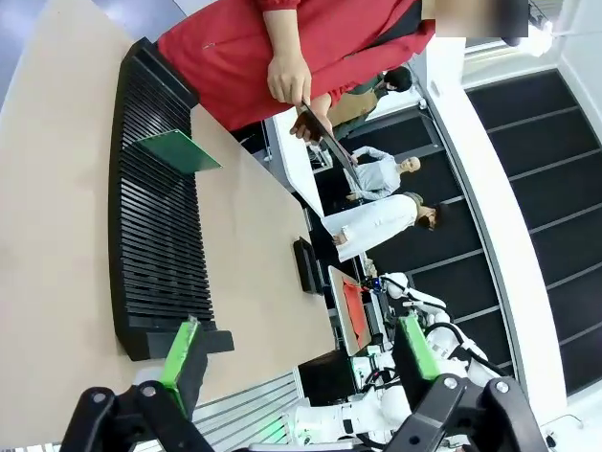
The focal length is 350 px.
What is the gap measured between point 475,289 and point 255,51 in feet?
14.915

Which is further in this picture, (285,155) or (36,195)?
(285,155)

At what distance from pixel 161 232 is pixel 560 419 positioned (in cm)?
511.4

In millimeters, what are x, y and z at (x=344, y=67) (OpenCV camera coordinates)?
(112, -412, 834)

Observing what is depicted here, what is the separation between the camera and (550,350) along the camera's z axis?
3.509 m

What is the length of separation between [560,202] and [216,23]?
16.972ft

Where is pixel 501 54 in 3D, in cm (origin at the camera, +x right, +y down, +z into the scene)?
(310.4, -267.1, 426.5)

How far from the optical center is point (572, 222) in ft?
12.862

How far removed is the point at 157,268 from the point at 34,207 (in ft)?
0.566

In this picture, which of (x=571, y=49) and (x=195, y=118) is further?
(x=571, y=49)

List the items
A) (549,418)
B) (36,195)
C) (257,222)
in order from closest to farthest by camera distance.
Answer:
(36,195), (257,222), (549,418)

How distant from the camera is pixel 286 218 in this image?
44.05 inches

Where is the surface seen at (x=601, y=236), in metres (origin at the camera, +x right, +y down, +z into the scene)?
(4.438, 0.131, 3.725)

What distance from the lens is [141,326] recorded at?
332 mm

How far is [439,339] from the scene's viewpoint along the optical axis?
117.1 cm

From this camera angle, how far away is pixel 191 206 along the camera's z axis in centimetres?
52.6

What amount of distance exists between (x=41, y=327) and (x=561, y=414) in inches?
210.52

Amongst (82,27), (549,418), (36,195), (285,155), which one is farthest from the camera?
(549,418)

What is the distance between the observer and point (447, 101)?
4746 mm

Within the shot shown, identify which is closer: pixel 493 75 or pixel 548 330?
pixel 548 330

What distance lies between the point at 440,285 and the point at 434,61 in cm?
315.6

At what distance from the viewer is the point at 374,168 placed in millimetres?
3319

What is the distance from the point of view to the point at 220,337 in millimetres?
437
